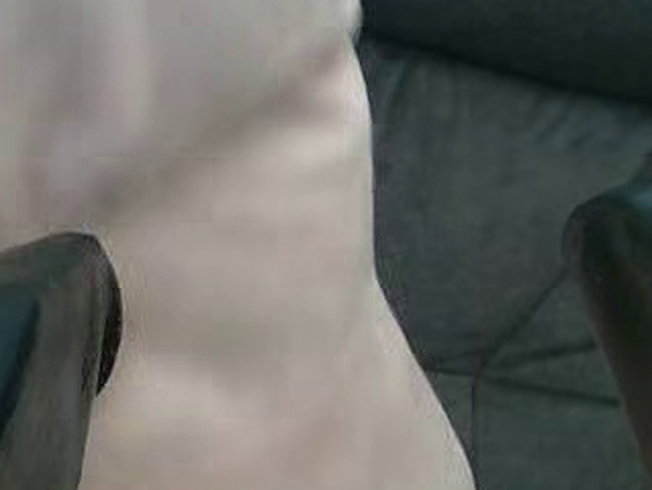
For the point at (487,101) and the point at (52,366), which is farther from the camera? The point at (487,101).
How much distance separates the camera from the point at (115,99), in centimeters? 10.7 cm.
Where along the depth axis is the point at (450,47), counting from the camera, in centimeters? 52.5 cm.
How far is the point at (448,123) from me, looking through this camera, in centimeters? 53.1 cm.
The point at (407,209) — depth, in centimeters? 53.1 cm.
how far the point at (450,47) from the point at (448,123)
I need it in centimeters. 4.6 cm.
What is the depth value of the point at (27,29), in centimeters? 9.9 cm.
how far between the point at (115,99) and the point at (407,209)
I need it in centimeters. 43.1 cm.
